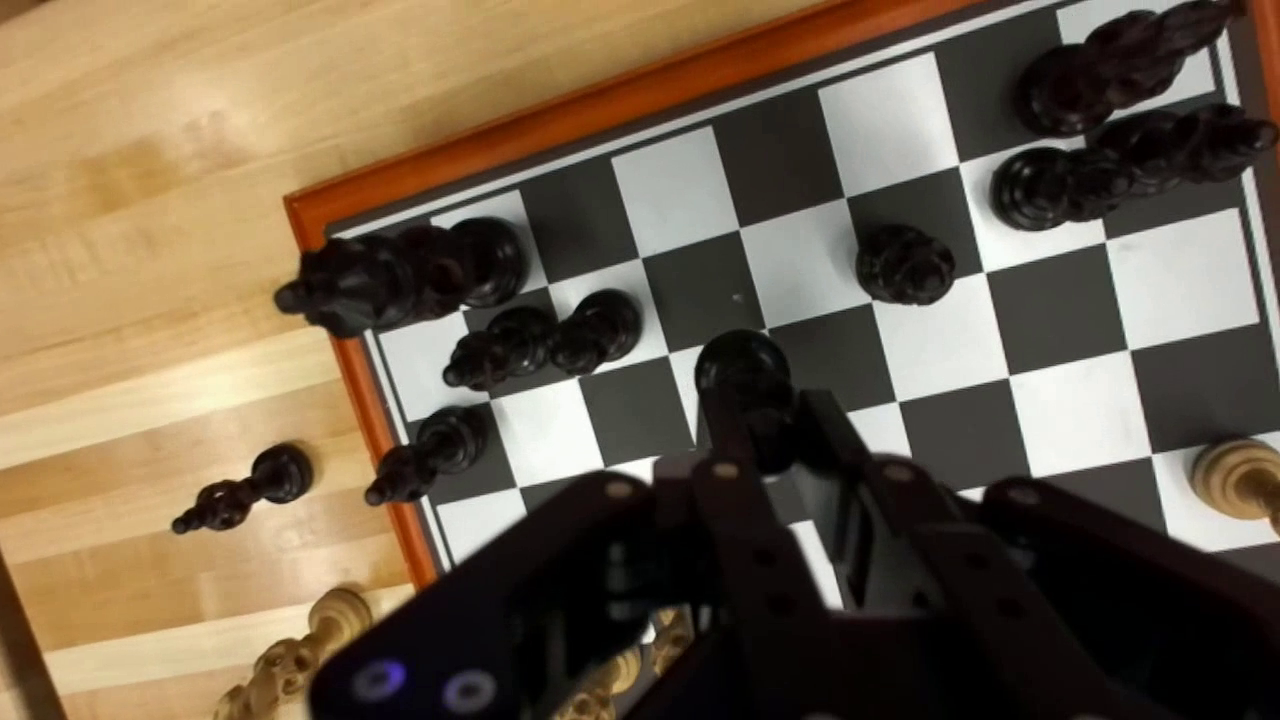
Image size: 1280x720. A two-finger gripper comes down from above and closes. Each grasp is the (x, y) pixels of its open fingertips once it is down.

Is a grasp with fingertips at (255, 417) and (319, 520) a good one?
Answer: No

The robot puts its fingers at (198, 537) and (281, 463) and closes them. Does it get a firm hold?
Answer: Yes

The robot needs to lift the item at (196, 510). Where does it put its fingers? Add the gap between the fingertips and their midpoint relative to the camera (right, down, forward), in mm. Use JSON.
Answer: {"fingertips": [[206, 447], [268, 547]], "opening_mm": 51, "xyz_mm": [-175, 60, 319]}

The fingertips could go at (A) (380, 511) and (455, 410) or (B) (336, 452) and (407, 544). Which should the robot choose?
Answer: A

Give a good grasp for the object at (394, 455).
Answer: [[358, 410], [474, 525]]

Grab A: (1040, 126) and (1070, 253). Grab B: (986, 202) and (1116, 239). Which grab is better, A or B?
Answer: B

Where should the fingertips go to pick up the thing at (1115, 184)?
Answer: [[989, 175], [1124, 226]]

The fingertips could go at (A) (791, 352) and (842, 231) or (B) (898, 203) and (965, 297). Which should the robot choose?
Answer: B

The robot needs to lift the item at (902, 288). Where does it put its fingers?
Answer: [[874, 327], [936, 203]]

